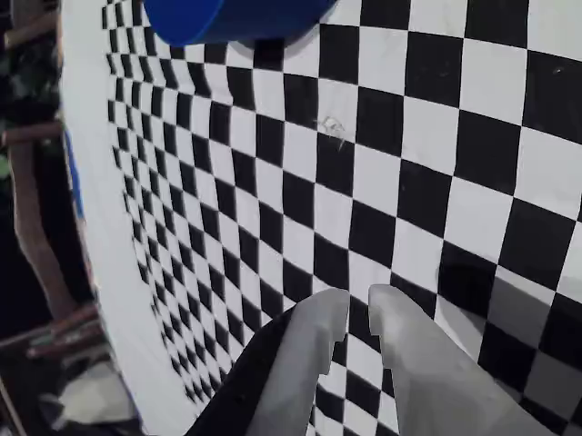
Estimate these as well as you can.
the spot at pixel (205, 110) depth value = 242 mm
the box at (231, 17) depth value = 140 mm
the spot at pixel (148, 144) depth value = 316 mm
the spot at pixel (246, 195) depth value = 233 mm
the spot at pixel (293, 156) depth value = 196 mm
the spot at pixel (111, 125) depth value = 376 mm
